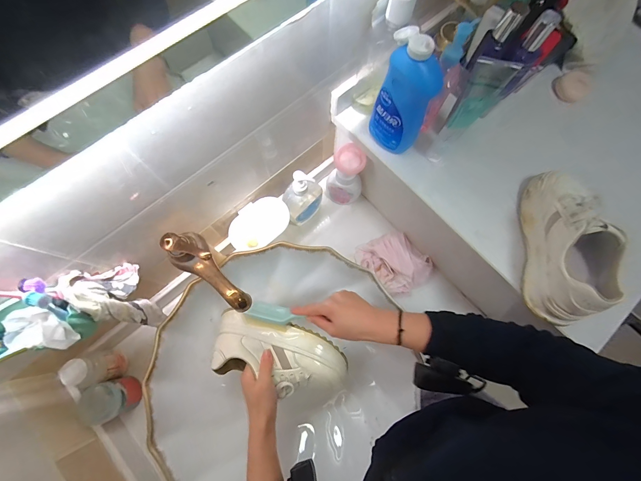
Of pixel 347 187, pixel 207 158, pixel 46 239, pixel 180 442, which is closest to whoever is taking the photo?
pixel 46 239

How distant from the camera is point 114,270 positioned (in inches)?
17.76

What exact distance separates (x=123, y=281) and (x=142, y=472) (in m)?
0.391

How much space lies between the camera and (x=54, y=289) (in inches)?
15.36

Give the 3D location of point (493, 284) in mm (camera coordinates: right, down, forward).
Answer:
(377, 96, 626)

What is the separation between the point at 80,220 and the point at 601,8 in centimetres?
93.0

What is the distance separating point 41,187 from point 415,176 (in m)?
0.502

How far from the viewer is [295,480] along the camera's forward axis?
401 mm

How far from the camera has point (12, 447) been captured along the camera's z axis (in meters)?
0.409

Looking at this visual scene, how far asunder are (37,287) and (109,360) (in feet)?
1.053

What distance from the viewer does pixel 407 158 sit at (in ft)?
1.741

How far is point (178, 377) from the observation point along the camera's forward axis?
0.515 meters

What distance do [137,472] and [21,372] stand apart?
0.921ft

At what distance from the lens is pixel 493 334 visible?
38.3 centimetres

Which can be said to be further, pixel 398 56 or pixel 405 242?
pixel 405 242

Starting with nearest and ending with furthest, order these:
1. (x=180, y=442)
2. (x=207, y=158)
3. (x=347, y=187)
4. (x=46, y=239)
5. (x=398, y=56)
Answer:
(x=46, y=239), (x=398, y=56), (x=207, y=158), (x=180, y=442), (x=347, y=187)

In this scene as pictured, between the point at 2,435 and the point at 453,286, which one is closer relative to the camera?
the point at 2,435

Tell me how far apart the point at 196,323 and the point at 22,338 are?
0.228 m

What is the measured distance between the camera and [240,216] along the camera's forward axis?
59.8 cm

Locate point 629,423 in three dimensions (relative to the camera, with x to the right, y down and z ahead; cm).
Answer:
(26.7, 15.8, 24.9)

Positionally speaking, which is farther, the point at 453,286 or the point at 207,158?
the point at 453,286

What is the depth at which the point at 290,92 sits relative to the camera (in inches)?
17.86

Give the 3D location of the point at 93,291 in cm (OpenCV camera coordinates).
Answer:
(-32.8, 7.4, 41.9)
